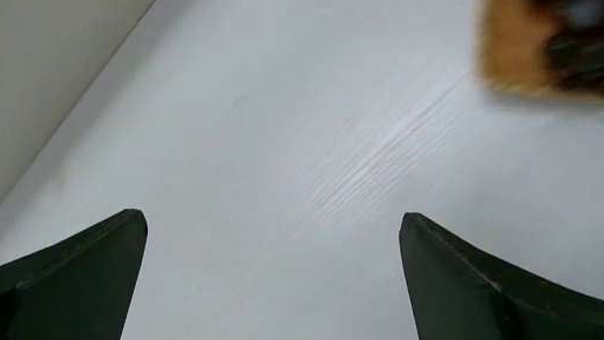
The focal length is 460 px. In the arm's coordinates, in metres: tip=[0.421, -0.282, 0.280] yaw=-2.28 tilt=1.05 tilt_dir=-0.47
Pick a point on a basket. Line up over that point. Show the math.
Basket: pixel (503, 12)
Going straight down, the gripper lands at: (399, 222)
Error right in the image ≈ 0.088 m
Error up in the image ≈ 0.159 m
Image right, in the arm's axes = (cos(yaw), sin(yaw)) = (cos(-2.28), sin(-2.28)) = (-0.651, -0.759)
Image up, in the arm's axes = (-sin(yaw), cos(yaw)) = (0.759, -0.651)
Move = error right × image right + error up × image up = 0.088 × (-0.651, -0.759) + 0.159 × (0.759, -0.651) = (0.063, -0.170) m
Goal = tip + move = (0.421, -0.282) + (0.063, -0.170) = (0.484, -0.452) m
Length of the move = √(0.063² + (-0.170)²) = 0.181 m
Lined up already (within 0.02 m)? 0.181 ≥ 0.02, so no
